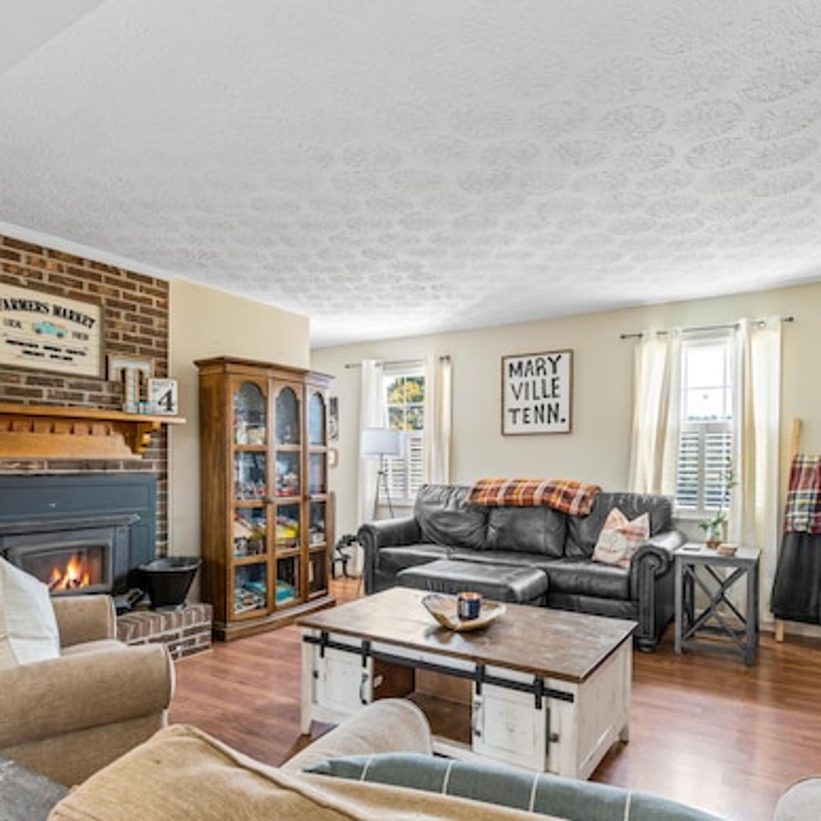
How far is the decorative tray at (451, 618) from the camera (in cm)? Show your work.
Edges: (421, 600), (505, 613)
Actual size ~ 36.2 cm
Size in pixels = sqrt((505 - 421)**2 + (613 - 600)**2) = 85 px
Focal length ~ 610 px
Depth = focal length * actual size / size in pixels = 610 * 36.2 / 85 = 259.8 cm
